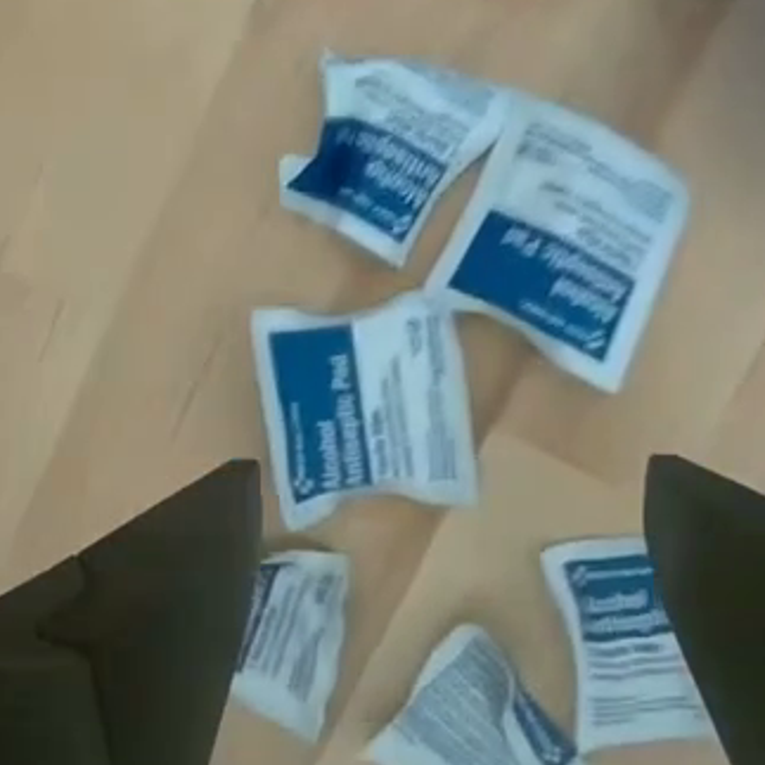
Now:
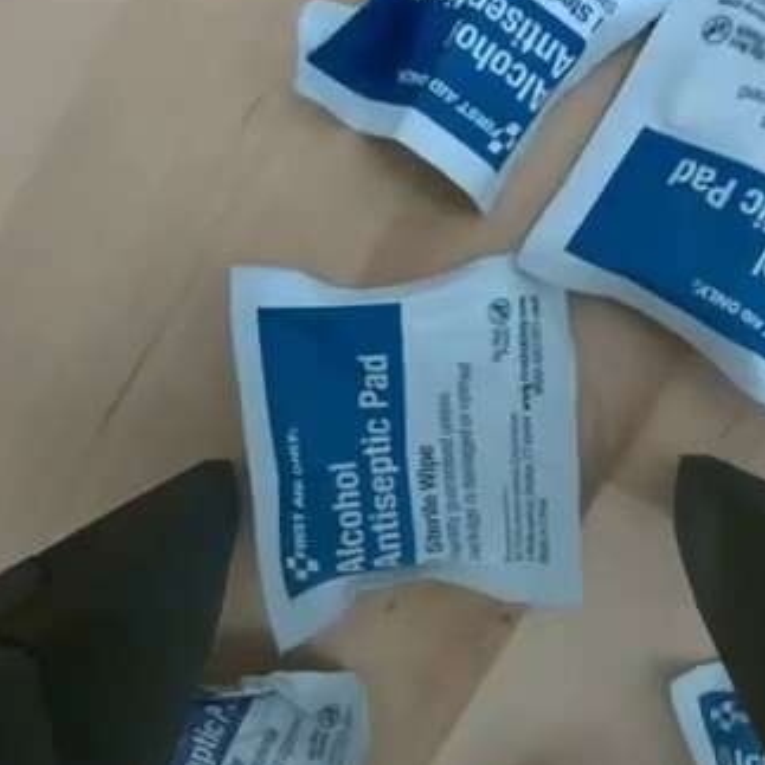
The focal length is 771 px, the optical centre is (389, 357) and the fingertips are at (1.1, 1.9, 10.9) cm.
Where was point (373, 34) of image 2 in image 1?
[323, 169]
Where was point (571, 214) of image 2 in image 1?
[450, 264]
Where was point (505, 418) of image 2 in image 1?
[423, 390]
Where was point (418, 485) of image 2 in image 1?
[372, 433]
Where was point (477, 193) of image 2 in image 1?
[391, 257]
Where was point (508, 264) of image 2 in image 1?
[415, 296]
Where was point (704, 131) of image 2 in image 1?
[522, 210]
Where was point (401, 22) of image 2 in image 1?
[338, 161]
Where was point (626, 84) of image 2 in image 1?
[479, 184]
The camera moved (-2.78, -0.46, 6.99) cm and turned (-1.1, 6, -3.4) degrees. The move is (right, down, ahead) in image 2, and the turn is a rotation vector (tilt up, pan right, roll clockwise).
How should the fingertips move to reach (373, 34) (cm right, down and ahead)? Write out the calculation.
Match in image 1: (323, 169)
Lens distortion: small
With the camera's turn undone = (323, 169) rotated by (1.1, -6, 3.4) degrees = (252, 144)
Parallax in x = 252 - 373 = -121 px
Pixels from centre = 252 - 389 = -137 px
Depth = (focal length * move right - pixels from centre * move ahead) / parallax = (771 * (-2.78) - (-137) * 6.99) / (-121) = (-2143.38 - (-957.63)) / (-121) = -1185.75 / (-121) = 9.8 cm
Right of the camera = (x - centre x) * depth / focal length = (373 - 389) * 9.8 / 771 = -0.2 cm
Down from the camera = (y - centre y) * depth / focal length = (34 - 357) * 9.8 / 771 = -4.1 cm
Offset = (right, down, depth) - fingertips = (-0.2, -4.1, 9.8) - (1.1, 1.9, 10.9) = (-1.3, -6.0, -1.1) cm
Between the fingers? no
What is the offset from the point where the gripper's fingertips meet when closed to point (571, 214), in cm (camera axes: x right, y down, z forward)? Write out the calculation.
Match in image 1: (450, 264)
Lens distortion: small
With the camera's turn undone = (450, 264) rotated by (1.1, -6, 3.4) degrees = (375, 251)
Parallax in x = 375 - 571 = -196 px
Pixels from centre = 375 - 389 = -14 px
Depth = (focal length * move right - pixels from centre * move ahead) / parallax = (771 * (-2.78) - (-14) * 6.99) / (-196) = (-2143.38 - (-97.86)) / (-196) = -2045.52 / (-196) = 10.4 cm
Right of the camera = (x - centre x) * depth / focal length = (571 - 389) * 10.4 / 771 = 2.5 cm
Down from the camera = (y - centre y) * depth / focal length = (214 - 357) * 10.4 / 771 = -1.9 cm
Offset = (right, down, depth) - fingertips = (2.5, -1.9, 10.4) - (1.1, 1.9, 10.9) = (1.4, -3.8, -0.5) cm
Between the fingers? no
